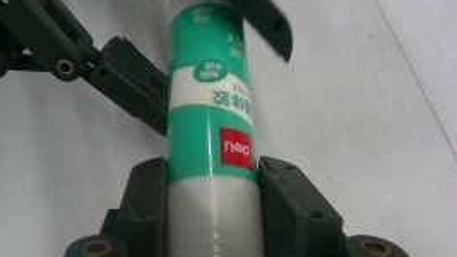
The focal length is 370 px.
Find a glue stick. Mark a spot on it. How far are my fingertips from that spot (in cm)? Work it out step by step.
Where the fingertips would meet: pixel (208, 189), depth ≈ 11.2 cm
Glue stick: pixel (213, 192), depth ≈ 7.8 cm
Ahead = object depth − fingertip depth = 7.8 − 11.2 = -3.4 cm
Right of the fingertips ≈ -0.2 cm
Down from the fingertips ≈ -0.1 cm
Straight-line distance = √(ahead² + right² + down²) = √((-3.4)² + (-0.2)² + (-0.1)²) = 3.4 cm
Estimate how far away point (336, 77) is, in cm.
14.4
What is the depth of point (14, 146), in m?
0.168
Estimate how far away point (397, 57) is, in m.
0.141
